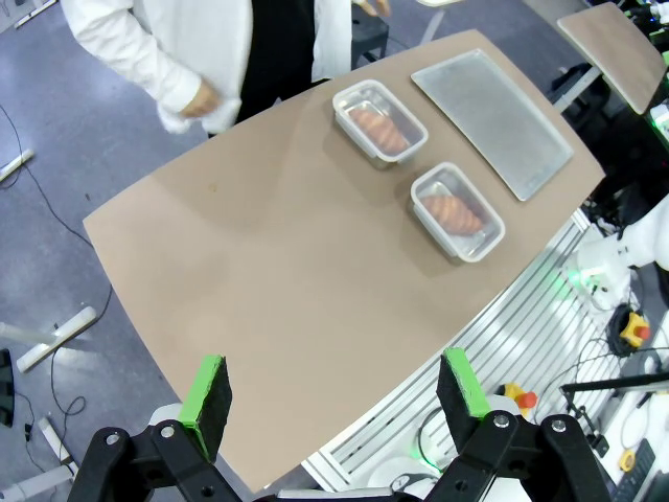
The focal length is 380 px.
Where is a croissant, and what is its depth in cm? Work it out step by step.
Pixel: (456, 219)
Edge pixels: (435, 196), (472, 235)
Size in pixels = sqrt((472 - 435)^2 + (235 - 196)^2) = 54 px
Actual size: about 10.9 cm
Distance = focal length * actual size / size in pixels = 380 * 10.9 / 54 = 76.7 cm
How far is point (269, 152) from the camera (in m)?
0.727
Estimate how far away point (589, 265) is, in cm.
88.9
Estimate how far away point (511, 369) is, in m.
0.826
